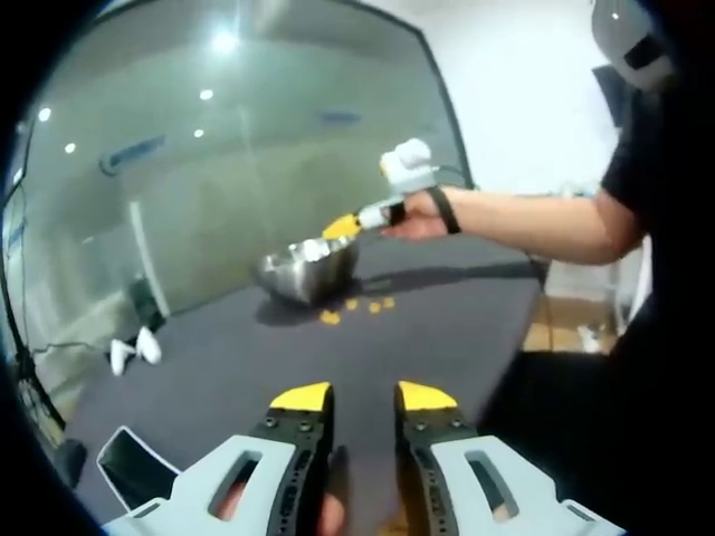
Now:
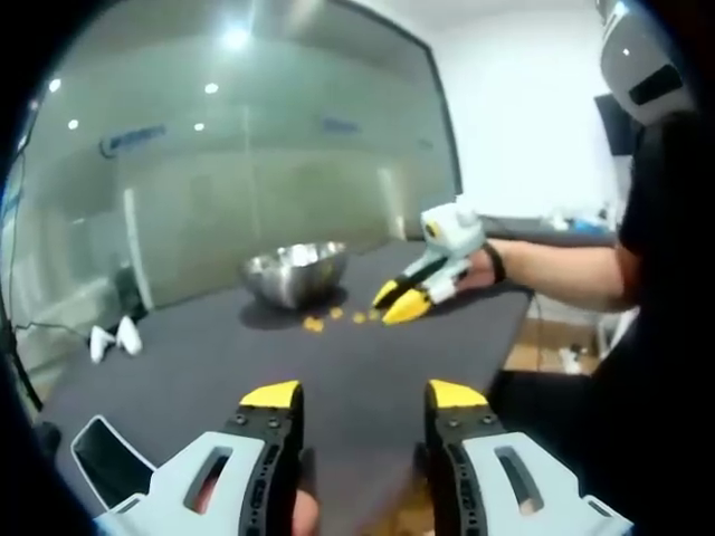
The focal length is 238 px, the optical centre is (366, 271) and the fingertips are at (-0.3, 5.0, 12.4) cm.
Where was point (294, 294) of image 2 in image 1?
[308, 289]
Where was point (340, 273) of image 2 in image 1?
[352, 264]
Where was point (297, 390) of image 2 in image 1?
[328, 392]
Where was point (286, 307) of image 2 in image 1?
[301, 303]
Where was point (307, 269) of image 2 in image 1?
[320, 263]
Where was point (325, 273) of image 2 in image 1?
[338, 265]
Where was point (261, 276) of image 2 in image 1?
[275, 274]
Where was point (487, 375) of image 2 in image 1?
[502, 359]
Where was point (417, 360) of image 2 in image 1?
[434, 345]
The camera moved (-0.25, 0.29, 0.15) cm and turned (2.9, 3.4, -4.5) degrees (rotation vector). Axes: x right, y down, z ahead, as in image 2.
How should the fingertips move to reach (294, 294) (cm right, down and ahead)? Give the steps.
Match in image 1: (308, 289)
Lens distortion: small
Without the rotation = (308, 289) rotated by (-2.9, -3.4, 4.5) degrees = (291, 296)
Shift in x = 291 - 294 = -3 px, too small to triangulate
Depth: about 33.7 cm
Right of the camera: about -10.5 cm
Down from the camera: about 3.3 cm
Offset = (right, down, depth) - fingertips = (-10.5, 3.3, 33.7) - (-0.3, 5.0, 12.4) = (-10.2, -1.7, 21.3) cm
Would the fingertips close on that exact spot? no
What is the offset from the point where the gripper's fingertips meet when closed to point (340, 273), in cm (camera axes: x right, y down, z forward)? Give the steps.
Match in image 1: (352, 264)
Lens distortion: small
Without the rotation = (352, 264) rotated by (-2.9, -3.4, 4.5) degrees = (338, 274)
Shift in x = 338 - 340 = -2 px, too small to triangulate
Depth: about 38.2 cm
Right of the camera = (x - centre x) * depth / focal length = (340 - 366) * 38.2 / 238 = -4.2 cm
Down from the camera = (y - centre y) * depth / focal length = (273 - 271) * 38.2 / 238 = 0.3 cm
Offset = (right, down, depth) - fingertips = (-4.2, 0.3, 38.2) - (-0.3, 5.0, 12.4) = (-3.9, -4.7, 25.8) cm
Would the fingertips close on that exact spot? no
